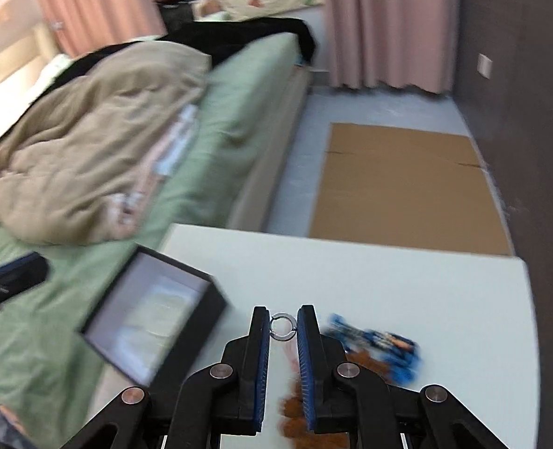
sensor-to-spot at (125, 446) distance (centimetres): 4.4
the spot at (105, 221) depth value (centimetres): 36.9
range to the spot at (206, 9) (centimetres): 129.1
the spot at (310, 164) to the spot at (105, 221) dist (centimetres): 85.3
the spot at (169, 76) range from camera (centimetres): 55.5
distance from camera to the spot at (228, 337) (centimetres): 25.9
